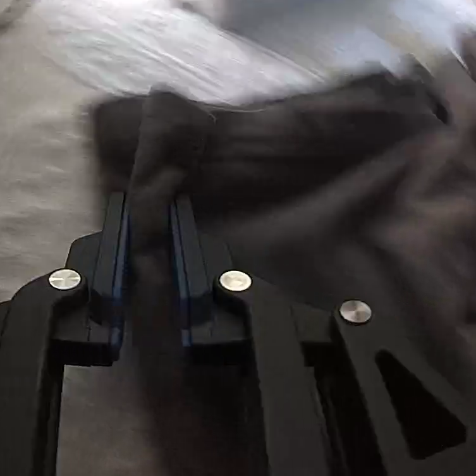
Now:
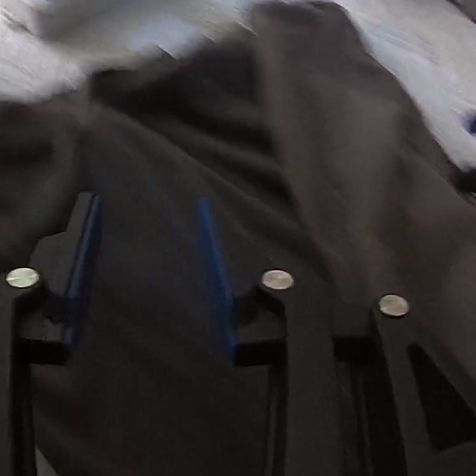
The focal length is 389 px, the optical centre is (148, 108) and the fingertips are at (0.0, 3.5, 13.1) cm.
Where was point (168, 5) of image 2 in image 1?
[359, 15]
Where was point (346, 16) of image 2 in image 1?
out of view
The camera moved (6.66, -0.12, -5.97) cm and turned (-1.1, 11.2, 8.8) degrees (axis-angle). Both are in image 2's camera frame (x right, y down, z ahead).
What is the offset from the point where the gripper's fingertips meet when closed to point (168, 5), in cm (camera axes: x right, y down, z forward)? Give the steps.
In image 1: (359, 15)
Lens distortion: too large to triangulate
Depth ~ 30.4 cm
Right of the camera ~ 1.6 cm
Down from the camera ~ -8.2 cm
From the fingertips = (right, down, depth) - fingertips = (1.6, -8.2, 30.4) - (0.0, 3.5, 13.1) = (1.6, -11.7, 17.3) cm
Between the fingers? no
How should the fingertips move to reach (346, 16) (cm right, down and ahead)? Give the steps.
In image 1: out of view, so can't triangulate
Depth ~ 29.1 cm
Right of the camera ~ 16.7 cm
Down from the camera ~ -7.7 cm
From the fingertips = (right, down, depth) - fingertips = (16.7, -7.7, 29.1) - (0.0, 3.5, 13.1) = (16.7, -11.2, 16.0) cm
Between the fingers? no
